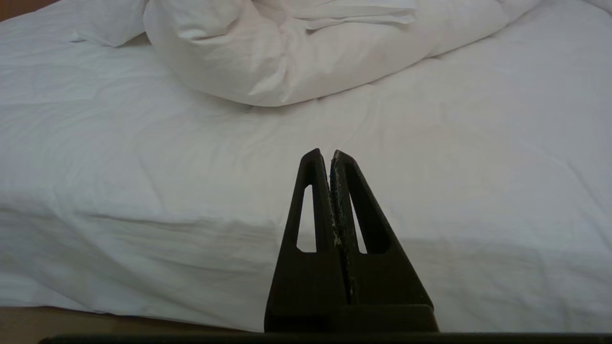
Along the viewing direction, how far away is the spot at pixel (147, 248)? 40.9 centimeters.
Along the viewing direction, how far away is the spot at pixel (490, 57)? 63.0 centimeters.
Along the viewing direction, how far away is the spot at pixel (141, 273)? 43.5 centimeters.
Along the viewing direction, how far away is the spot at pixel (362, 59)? 48.6 centimeters.
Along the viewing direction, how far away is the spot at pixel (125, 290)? 47.6 centimeters.
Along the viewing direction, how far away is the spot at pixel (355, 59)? 47.9 centimeters.
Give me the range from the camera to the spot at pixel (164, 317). 49.5 centimeters.
